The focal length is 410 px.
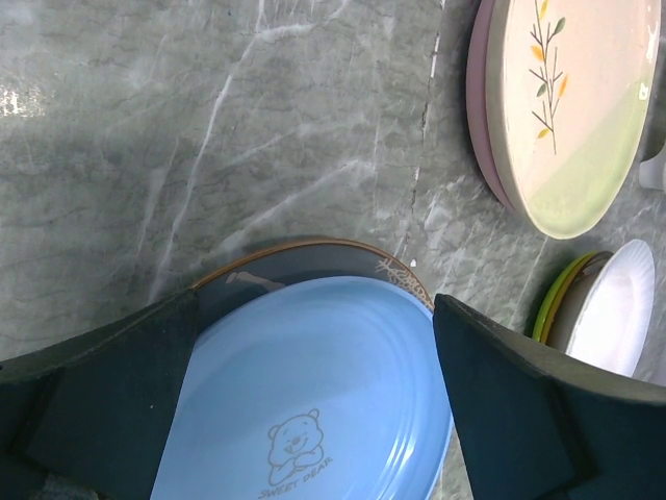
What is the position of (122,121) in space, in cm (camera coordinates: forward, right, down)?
(15.2, -7.9, -5.0)

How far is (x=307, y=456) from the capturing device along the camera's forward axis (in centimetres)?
21.9

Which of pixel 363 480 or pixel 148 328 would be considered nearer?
pixel 148 328

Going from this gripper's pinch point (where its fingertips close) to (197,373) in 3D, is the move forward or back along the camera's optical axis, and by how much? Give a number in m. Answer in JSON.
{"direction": "forward", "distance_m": 0.020}

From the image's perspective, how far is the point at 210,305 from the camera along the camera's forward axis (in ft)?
0.533

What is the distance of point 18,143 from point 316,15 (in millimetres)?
134

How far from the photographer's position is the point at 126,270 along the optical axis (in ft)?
0.538

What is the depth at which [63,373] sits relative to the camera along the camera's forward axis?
75 mm

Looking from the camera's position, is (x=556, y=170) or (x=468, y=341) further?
(x=556, y=170)

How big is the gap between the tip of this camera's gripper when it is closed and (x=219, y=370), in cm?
6.1

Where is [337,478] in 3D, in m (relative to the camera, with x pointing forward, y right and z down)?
(0.236, 0.004, 0.132)

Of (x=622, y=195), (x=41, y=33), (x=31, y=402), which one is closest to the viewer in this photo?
(x=31, y=402)

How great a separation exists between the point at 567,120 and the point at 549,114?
24 millimetres

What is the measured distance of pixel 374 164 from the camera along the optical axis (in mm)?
225

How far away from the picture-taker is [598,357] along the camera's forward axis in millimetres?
396

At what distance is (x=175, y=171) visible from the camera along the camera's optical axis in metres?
0.167

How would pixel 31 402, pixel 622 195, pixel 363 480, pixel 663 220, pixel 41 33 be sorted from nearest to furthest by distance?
pixel 31 402 → pixel 41 33 → pixel 363 480 → pixel 622 195 → pixel 663 220

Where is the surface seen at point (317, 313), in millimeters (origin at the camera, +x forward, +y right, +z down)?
(197, -7, 29)

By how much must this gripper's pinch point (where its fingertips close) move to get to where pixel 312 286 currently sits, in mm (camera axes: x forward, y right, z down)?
(29, -2, -3)

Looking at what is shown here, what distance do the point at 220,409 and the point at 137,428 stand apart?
8.4 centimetres

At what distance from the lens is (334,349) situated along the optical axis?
0.700 ft

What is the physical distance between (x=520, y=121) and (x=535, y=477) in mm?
200

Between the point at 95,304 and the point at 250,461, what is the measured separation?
0.106 m

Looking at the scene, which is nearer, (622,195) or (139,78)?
(139,78)

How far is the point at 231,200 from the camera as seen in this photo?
183 mm

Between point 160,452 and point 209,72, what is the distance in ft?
0.464

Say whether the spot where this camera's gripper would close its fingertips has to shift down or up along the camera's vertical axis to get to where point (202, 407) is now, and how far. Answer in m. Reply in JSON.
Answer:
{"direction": "down", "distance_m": 0.050}
